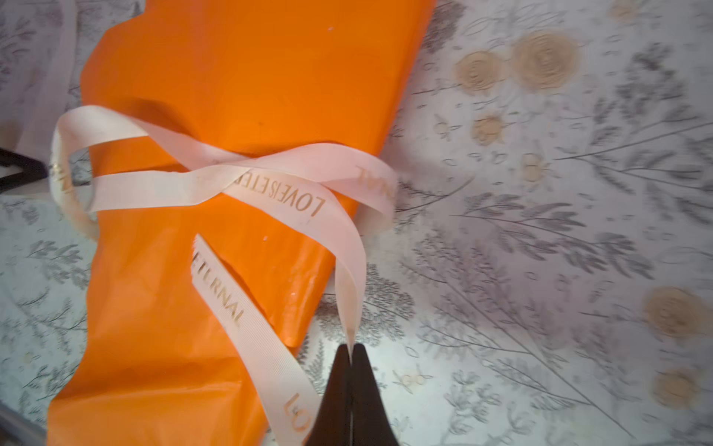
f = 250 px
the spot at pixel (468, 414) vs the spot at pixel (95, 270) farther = The spot at pixel (95, 270).
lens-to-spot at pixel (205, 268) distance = 17 centimeters.
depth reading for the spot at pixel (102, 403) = 16 centimeters.
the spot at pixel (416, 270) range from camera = 17 centimeters.
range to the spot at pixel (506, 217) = 16 centimeters.
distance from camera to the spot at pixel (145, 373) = 17 centimeters.
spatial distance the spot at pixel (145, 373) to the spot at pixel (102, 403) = 3 centimeters.
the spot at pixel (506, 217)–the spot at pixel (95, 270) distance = 30 centimeters.
